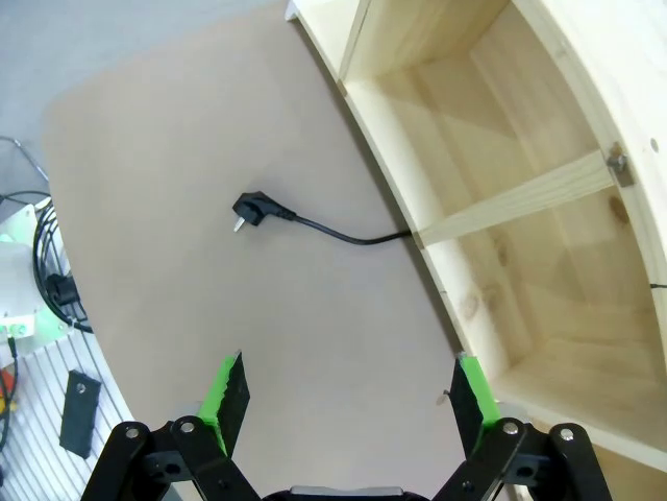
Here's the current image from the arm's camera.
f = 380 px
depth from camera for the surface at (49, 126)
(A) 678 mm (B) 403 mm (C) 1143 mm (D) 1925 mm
B
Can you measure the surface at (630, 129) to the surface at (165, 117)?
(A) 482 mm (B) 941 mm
A
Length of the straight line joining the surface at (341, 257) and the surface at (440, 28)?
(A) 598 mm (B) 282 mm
B
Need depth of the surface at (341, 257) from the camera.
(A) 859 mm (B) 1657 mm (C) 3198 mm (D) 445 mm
D
